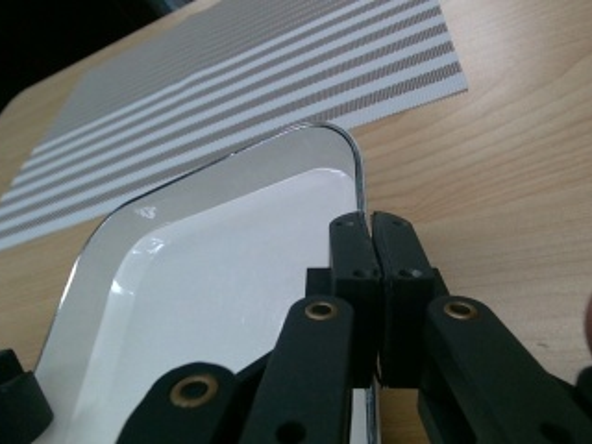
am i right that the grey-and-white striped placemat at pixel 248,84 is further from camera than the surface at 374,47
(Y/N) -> Y
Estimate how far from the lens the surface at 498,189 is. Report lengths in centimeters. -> Maybe 16.4 cm.
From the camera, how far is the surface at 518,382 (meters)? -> Depth: 0.052 m.
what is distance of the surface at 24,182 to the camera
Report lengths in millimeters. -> Estimated at 437 mm.
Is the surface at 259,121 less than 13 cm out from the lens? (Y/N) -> N
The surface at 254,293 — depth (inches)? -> Maybe 7.4 in.
